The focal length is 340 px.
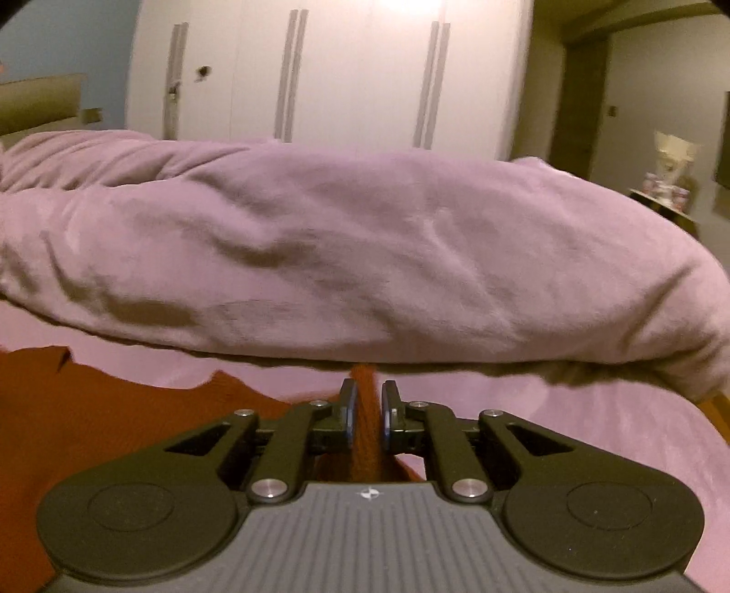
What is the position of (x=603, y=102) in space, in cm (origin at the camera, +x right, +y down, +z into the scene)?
(191.3, -171.8, 192.4)

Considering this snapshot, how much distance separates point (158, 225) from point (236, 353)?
5.99 inches

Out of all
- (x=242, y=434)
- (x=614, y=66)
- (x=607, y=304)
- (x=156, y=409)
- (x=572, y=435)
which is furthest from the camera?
(x=614, y=66)

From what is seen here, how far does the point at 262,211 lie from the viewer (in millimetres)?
279

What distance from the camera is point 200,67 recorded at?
1.461 m

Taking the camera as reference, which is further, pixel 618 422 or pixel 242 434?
pixel 618 422

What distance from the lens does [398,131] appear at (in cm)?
169.7

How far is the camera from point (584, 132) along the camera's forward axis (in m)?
2.279

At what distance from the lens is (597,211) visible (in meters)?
0.284

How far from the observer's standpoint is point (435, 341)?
262 millimetres

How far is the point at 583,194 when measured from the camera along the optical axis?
0.973ft

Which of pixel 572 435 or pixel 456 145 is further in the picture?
pixel 456 145

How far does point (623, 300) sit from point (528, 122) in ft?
11.382

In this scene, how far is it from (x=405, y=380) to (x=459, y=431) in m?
0.183

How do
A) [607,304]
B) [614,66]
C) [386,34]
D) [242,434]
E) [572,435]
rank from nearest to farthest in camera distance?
[242,434] < [572,435] < [607,304] < [386,34] < [614,66]

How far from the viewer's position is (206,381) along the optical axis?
234mm

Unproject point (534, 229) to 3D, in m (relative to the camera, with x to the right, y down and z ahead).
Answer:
(0.142, -0.071, 0.269)

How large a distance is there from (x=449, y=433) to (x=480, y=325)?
0.192m

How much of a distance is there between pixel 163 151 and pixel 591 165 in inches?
117.15

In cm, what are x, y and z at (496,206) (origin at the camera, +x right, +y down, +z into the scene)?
(10.7, -9.0, 27.2)

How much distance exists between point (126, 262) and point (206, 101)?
6.440 ft

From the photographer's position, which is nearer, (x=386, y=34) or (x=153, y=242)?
(x=153, y=242)

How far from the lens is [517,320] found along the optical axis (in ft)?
0.858
